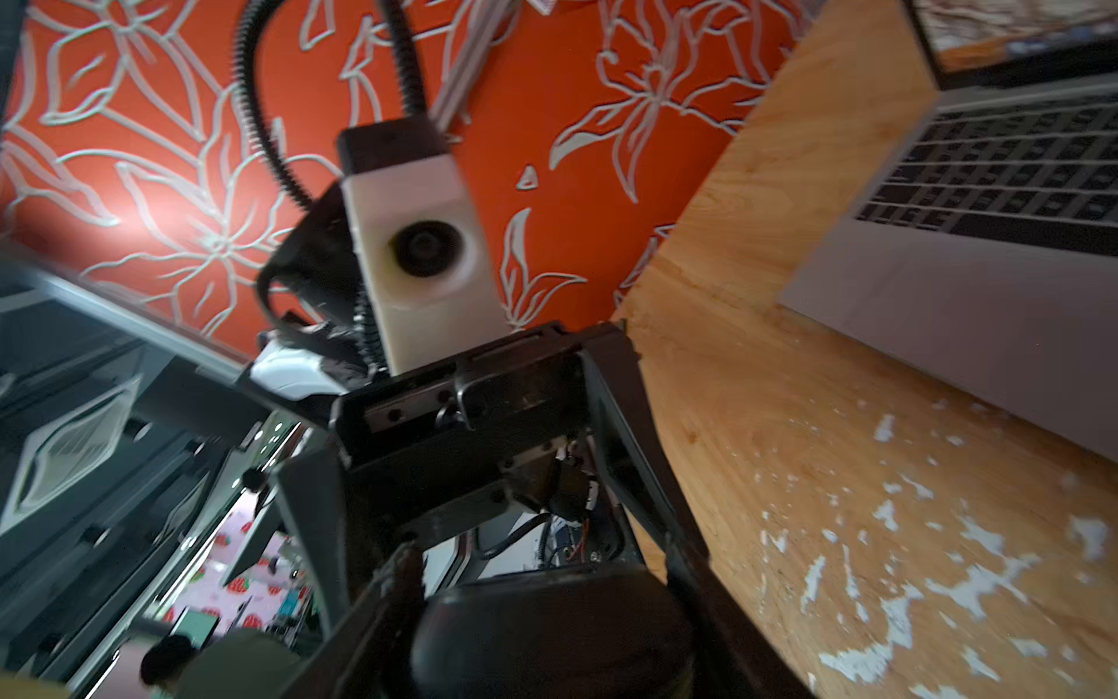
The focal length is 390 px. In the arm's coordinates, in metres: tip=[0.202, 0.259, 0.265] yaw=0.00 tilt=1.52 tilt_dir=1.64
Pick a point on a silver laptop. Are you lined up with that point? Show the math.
Silver laptop: at (964, 270)
Spot straight below the gripper: below the image
Error right in the image ≈ 0.160 m
Error up in the image ≈ 0.209 m
Image right, in the arm's axes = (cos(yaw), sin(yaw)) = (cos(0.00), sin(0.00)) = (1.000, 0.000)
Image up, in the arm's axes = (-sin(yaw), cos(yaw)) = (0.000, 1.000)
Move = error right · image right + error up · image up = 0.160 · (1.000, 0.000) + 0.209 · (0.000, 1.000) = (0.160, 0.209) m
Target = tip + move = (0.202, 0.259) + (0.160, 0.209) = (0.362, 0.468) m
Distance to move = √(0.160² + 0.209²) = 0.263 m
Lined up (within 0.02 m)? 0.263 ≥ 0.02, so no
